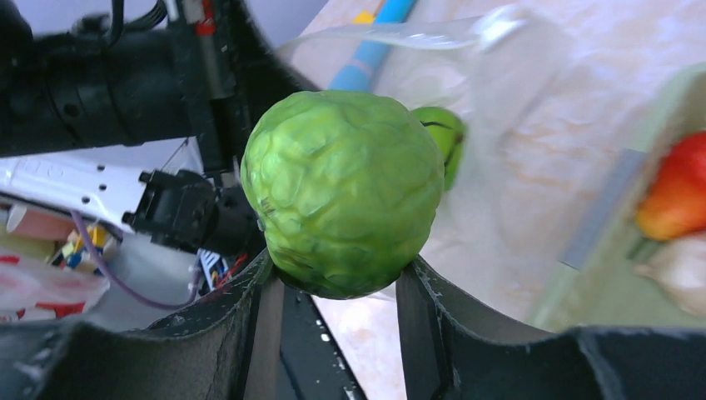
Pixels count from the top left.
which farther the point at (x=134, y=319) vs the point at (x=519, y=192): The point at (x=134, y=319)
which farther the point at (x=559, y=196) vs the point at (x=355, y=194): The point at (x=559, y=196)
which farther the point at (x=260, y=84) vs the point at (x=652, y=25): The point at (x=652, y=25)
the point at (x=579, y=373) depth (from camera): 35 millimeters
Euclidean distance the point at (x=355, y=194) to the point at (x=559, y=196): 270 millimeters
